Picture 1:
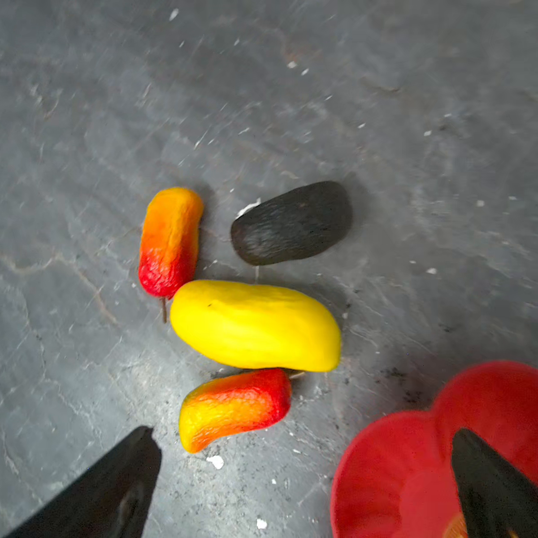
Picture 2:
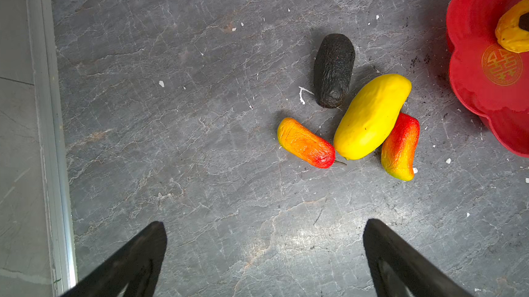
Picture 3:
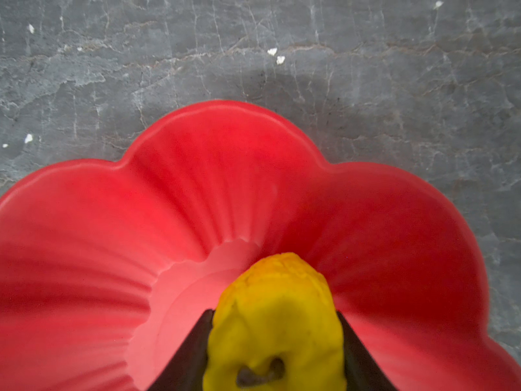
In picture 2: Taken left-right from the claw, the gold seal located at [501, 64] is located 345 millimeters to the right.
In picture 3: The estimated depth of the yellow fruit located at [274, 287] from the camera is 75 millimeters.
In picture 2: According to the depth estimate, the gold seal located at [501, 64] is 298 millimeters from the camera.
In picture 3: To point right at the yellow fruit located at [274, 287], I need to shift 0 millimeters to the right and 26 millimeters up.
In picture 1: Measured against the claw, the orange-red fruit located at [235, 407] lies left.
